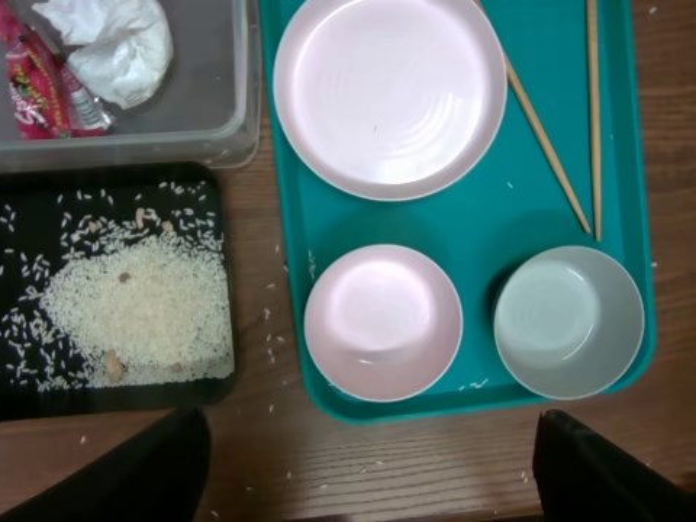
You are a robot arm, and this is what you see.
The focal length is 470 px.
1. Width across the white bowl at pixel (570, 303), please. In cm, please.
11
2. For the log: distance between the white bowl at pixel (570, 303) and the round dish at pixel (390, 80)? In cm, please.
24
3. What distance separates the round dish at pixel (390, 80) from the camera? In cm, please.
39
